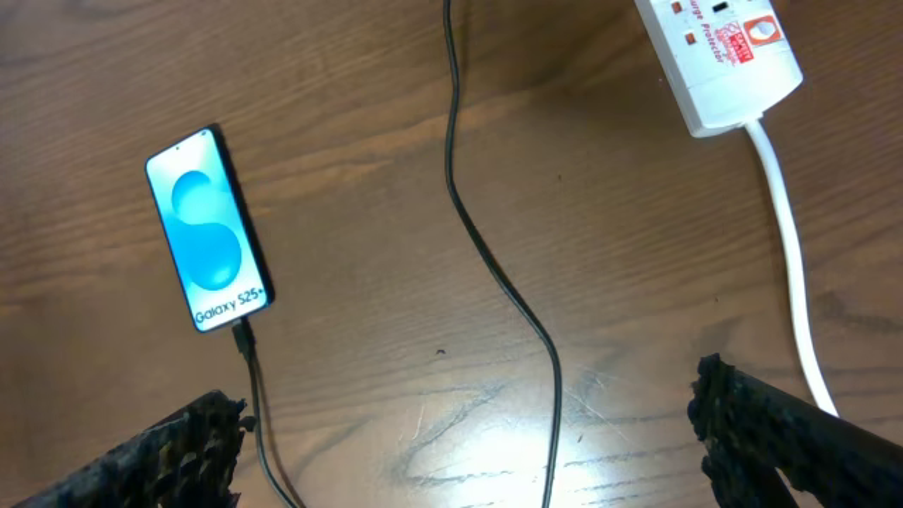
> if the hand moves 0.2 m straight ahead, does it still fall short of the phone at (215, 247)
yes
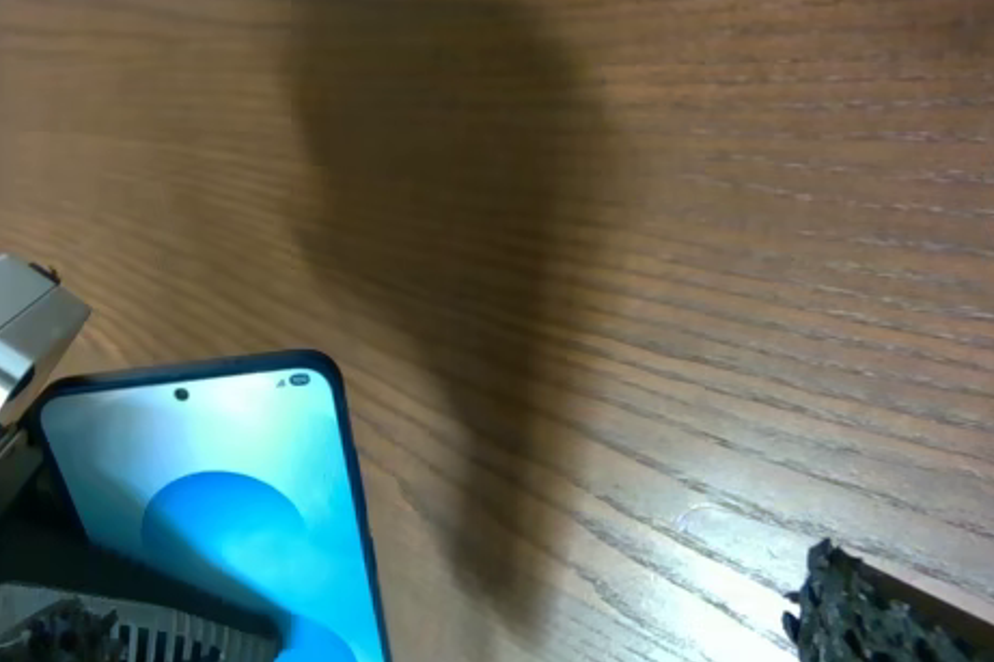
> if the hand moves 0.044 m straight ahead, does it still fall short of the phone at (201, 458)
yes
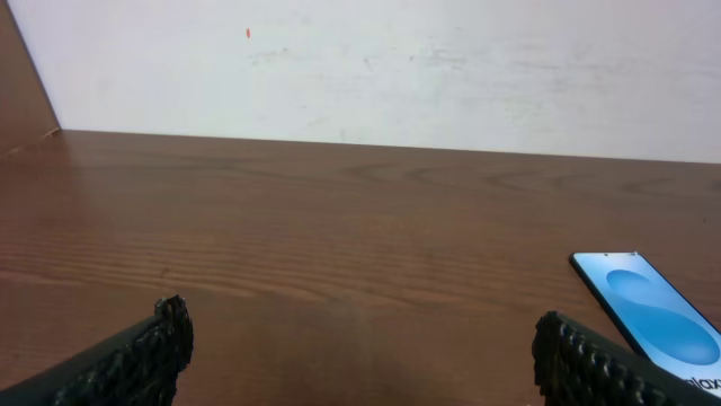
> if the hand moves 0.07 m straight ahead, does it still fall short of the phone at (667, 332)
yes
